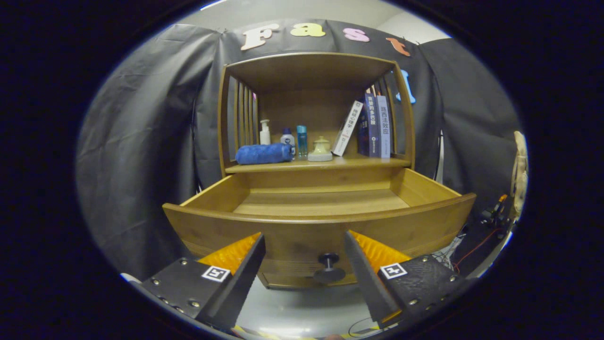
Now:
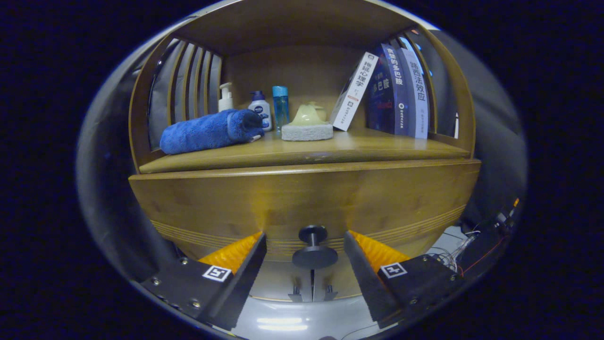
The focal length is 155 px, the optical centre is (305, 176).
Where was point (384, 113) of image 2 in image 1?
[365, 143]
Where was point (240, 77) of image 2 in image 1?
[270, 111]
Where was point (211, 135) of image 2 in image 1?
[273, 156]
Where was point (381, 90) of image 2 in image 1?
[363, 128]
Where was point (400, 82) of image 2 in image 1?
[373, 122]
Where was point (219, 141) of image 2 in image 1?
[277, 159]
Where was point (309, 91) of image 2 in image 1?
[319, 127]
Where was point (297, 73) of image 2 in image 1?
[311, 114]
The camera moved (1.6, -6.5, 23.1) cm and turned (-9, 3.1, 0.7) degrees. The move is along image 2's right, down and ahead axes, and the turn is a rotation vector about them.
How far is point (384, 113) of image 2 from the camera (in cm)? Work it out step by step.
Same point in image 1: (365, 143)
Lens distortion: too large to triangulate
Estimated depth ≈ 28.8 cm
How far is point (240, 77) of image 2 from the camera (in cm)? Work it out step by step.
Same point in image 1: (270, 111)
Lens distortion: too large to triangulate
Estimated depth ≈ 37.1 cm
